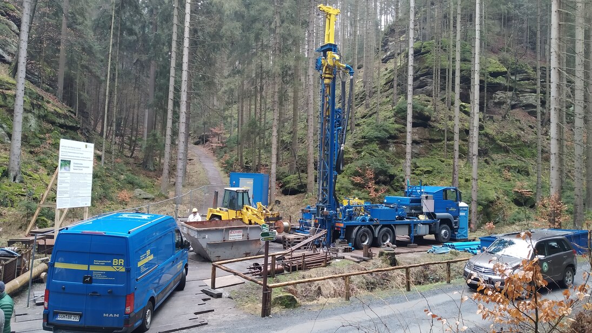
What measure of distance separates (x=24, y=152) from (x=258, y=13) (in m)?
16.3

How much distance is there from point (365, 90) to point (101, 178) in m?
25.4

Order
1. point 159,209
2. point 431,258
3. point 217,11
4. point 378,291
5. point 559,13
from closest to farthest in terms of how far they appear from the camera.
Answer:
point 378,291
point 431,258
point 559,13
point 159,209
point 217,11

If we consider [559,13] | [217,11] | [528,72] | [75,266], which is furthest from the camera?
[528,72]

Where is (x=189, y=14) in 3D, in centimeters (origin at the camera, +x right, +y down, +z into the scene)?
(-595, -850, 2041)

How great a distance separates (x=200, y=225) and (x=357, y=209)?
21.6 ft

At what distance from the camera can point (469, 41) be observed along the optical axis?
3653 centimetres

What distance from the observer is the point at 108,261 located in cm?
641

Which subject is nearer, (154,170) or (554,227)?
(554,227)

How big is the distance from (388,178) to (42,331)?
20.7 metres

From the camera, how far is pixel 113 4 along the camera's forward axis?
2656 cm

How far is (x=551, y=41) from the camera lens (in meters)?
15.8

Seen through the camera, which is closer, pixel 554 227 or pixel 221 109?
pixel 554 227

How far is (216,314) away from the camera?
8.09m

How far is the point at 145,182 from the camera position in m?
25.9

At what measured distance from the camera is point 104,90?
1533 inches

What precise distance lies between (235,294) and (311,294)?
2.07 m

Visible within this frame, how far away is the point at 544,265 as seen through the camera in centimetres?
979

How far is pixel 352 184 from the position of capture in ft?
77.7

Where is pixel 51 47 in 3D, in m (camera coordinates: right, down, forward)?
(-18.73, -9.10, 28.02)

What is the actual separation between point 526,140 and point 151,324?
33315 mm

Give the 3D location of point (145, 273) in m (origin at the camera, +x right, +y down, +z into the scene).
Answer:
(-2.86, 2.03, 6.93)

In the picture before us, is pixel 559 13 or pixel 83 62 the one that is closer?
pixel 559 13
